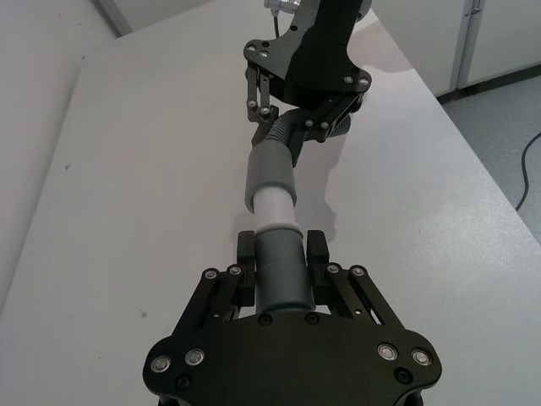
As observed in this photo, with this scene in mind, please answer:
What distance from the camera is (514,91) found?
4.301 ft

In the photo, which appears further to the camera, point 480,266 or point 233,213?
point 233,213

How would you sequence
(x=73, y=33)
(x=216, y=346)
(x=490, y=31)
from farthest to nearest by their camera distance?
(x=490, y=31)
(x=73, y=33)
(x=216, y=346)

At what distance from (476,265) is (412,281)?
0.051 meters

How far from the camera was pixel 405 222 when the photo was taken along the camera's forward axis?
0.289 metres

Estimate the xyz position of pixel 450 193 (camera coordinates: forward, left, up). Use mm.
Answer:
(297, -163, 10)

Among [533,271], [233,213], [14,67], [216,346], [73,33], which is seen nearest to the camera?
[216,346]

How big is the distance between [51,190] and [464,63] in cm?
133.7

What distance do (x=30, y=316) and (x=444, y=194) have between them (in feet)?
1.268

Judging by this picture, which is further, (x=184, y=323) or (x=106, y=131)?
(x=106, y=131)

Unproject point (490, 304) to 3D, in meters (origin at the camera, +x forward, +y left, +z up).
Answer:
(0.234, -0.157, -0.071)

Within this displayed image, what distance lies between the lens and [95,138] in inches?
19.12

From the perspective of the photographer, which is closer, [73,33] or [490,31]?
[73,33]

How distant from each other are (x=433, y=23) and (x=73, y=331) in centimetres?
127.4

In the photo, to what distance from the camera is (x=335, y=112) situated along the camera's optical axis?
0.708 feet

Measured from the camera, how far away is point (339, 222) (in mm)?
302

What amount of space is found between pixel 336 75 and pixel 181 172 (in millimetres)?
237

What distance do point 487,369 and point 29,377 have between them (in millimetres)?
330

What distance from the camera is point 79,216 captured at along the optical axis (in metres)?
0.375

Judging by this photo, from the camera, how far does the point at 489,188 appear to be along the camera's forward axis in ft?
0.959

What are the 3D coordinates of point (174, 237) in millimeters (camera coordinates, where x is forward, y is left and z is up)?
(328, 94, -32)

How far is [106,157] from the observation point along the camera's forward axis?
447mm

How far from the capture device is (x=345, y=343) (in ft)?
0.338
